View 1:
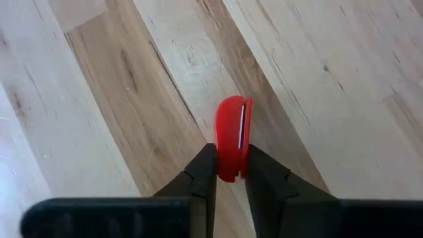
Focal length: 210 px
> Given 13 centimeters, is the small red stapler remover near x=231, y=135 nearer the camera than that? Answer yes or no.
yes
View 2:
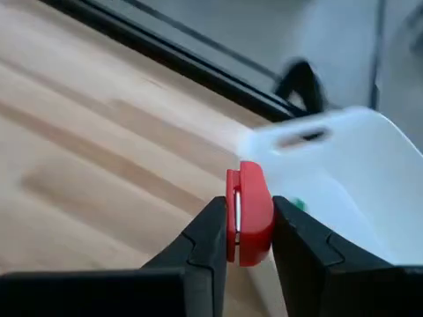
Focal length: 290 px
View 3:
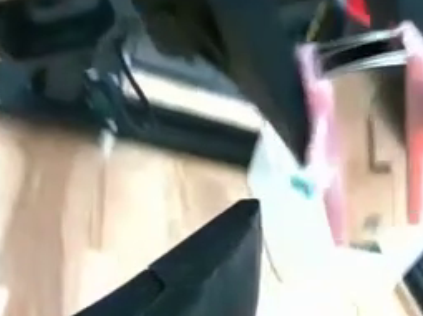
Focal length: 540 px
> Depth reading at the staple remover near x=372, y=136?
approx. 8.9 centimeters
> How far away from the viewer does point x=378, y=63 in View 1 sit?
approx. 11.4 centimeters
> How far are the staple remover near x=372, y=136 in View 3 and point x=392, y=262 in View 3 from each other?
approx. 42.1 centimeters
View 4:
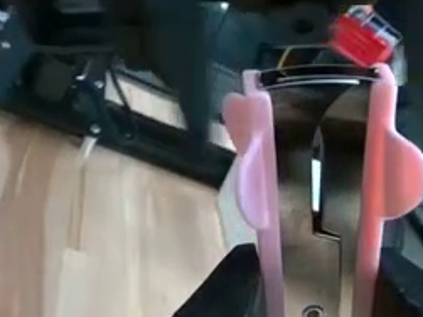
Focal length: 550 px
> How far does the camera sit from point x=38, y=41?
approx. 18.9 centimeters
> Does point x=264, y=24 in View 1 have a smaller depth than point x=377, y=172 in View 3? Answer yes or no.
no
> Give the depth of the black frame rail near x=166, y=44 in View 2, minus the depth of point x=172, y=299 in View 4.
-14.5 centimeters
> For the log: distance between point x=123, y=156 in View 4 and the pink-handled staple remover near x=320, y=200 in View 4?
approx. 52.0 centimeters
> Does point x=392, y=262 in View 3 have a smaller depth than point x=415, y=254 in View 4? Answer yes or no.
yes
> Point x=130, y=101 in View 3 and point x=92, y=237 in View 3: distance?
approx. 20.8 centimeters
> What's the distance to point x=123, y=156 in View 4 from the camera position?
approx. 60.2 centimeters
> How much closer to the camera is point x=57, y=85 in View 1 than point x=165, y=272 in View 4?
36.3 centimeters
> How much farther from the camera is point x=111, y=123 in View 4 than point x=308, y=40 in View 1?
48.5 centimeters
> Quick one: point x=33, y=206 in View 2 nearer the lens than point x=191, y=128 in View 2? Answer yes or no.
yes
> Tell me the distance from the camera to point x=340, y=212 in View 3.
approx. 10.4 centimeters
